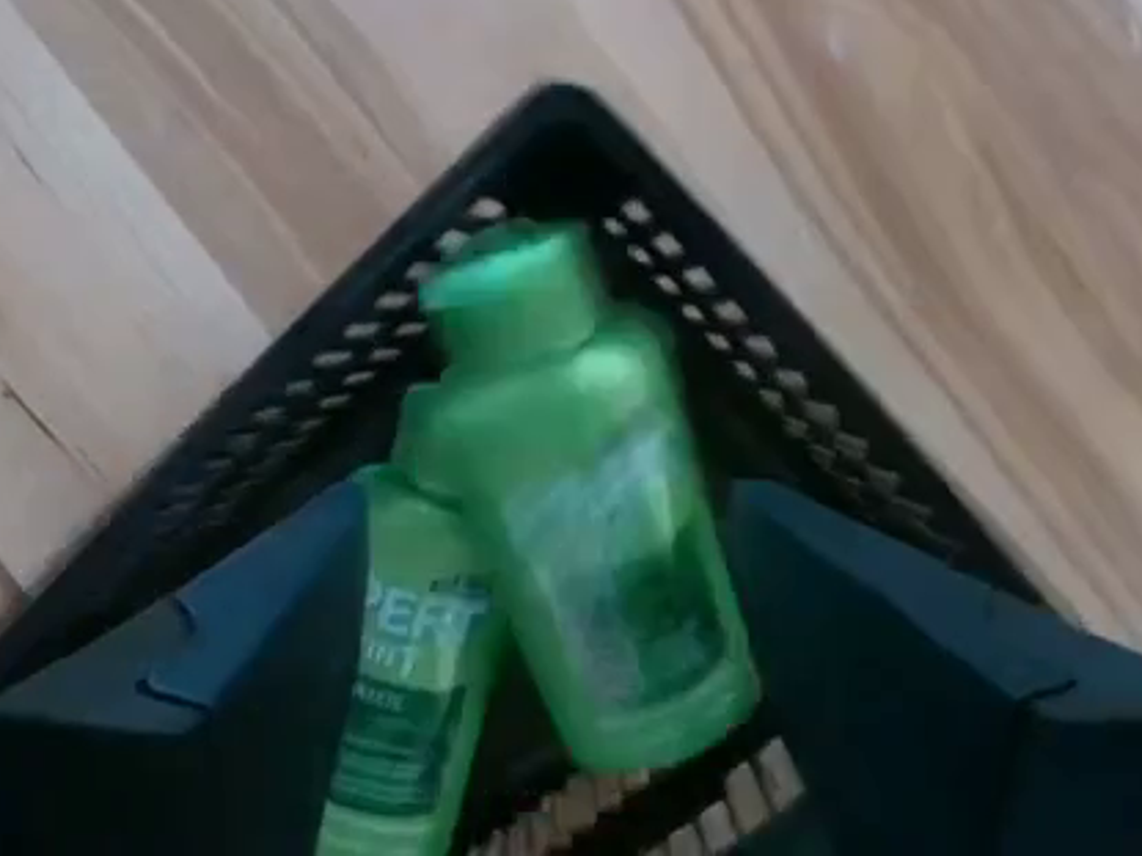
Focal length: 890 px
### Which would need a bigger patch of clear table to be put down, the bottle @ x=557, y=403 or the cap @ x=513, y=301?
The bottle

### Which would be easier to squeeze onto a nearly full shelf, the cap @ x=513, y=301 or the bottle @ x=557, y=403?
The cap

